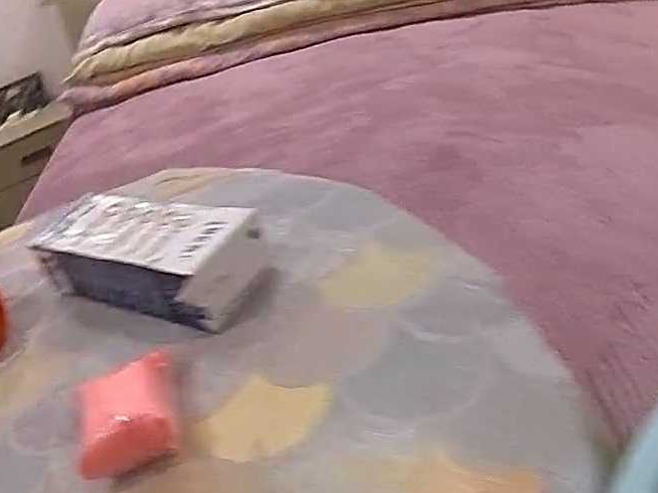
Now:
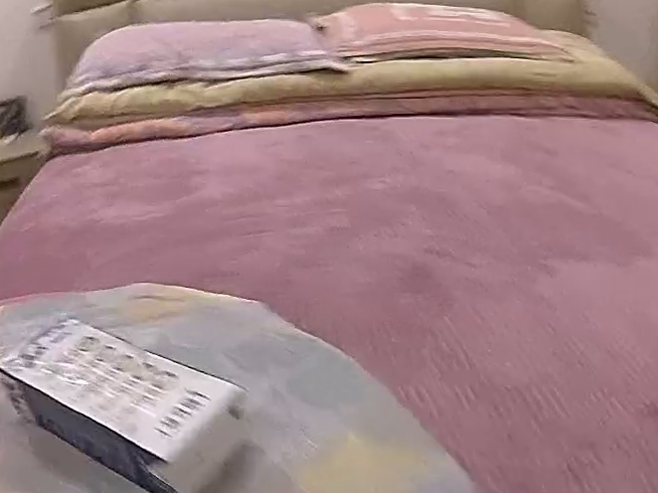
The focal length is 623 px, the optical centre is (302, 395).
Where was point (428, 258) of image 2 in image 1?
[452, 140]
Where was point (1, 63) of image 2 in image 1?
[11, 43]
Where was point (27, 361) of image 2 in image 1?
[59, 234]
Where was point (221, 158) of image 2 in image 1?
[240, 87]
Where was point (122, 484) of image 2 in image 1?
[156, 324]
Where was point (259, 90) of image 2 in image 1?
[267, 20]
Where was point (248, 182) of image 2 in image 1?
[269, 103]
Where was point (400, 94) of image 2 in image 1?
[407, 2]
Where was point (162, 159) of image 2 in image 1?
[183, 98]
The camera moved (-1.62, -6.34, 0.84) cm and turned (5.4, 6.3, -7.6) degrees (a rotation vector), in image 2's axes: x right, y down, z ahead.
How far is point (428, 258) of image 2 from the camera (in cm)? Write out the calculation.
Match in image 1: (452, 140)
Lens distortion: too large to triangulate
Depth ≈ 84.9 cm
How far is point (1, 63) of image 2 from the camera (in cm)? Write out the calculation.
Match in image 1: (11, 43)
Lens distortion: too large to triangulate
Depth ≈ 193.2 cm
